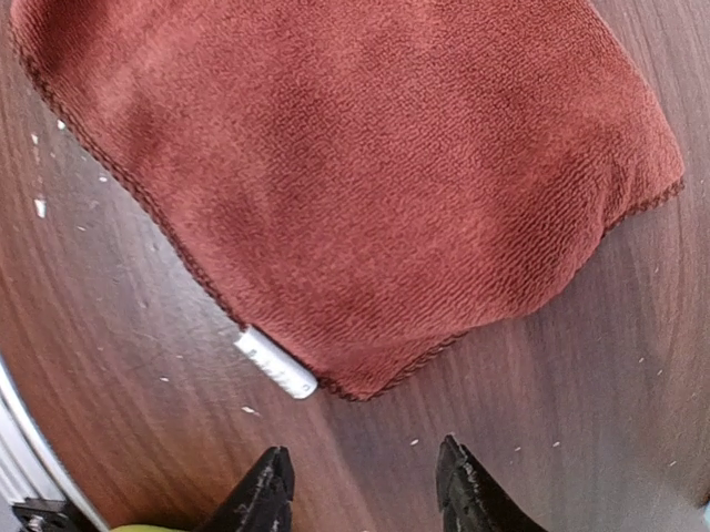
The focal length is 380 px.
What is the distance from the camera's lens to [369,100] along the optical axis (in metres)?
0.098

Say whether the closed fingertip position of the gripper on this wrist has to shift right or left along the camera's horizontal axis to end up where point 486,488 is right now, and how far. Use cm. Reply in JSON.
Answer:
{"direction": "right", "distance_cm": 2.5}

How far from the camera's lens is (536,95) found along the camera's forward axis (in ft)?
0.312

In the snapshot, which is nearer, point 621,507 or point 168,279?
point 168,279

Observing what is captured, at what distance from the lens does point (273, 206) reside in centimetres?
10.3

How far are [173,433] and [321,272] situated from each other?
0.086m

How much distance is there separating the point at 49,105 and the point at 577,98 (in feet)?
0.580

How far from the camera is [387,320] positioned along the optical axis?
0.108 metres

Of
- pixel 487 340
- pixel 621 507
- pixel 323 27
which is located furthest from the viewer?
pixel 621 507

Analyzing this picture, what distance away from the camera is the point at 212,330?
0.111 m

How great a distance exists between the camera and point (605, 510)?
0.137 meters

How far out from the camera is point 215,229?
104 mm

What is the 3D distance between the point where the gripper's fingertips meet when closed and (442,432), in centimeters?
3.9

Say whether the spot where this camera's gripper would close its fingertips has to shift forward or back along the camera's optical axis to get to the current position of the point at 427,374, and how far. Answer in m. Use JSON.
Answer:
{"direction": "forward", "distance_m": 0.023}

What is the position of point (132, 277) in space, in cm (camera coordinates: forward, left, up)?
(10.7, 7.4, -0.4)

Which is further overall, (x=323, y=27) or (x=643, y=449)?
(x=643, y=449)

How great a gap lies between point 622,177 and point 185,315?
0.145 metres

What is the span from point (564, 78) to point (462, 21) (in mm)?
35

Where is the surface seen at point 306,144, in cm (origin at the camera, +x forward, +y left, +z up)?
(10.0, 1.5, 3.3)

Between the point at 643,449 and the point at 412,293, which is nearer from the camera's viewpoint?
the point at 412,293

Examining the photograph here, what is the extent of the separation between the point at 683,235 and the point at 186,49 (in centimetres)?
18.6

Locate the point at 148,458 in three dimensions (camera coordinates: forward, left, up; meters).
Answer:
(0.122, 0.086, -0.079)

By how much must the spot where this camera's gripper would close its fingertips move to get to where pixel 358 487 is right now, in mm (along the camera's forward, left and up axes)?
(33, 2, -30)

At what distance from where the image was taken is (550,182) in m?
0.097

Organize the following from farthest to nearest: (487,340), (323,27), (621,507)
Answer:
(621,507) > (487,340) > (323,27)

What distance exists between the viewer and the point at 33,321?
0.109m
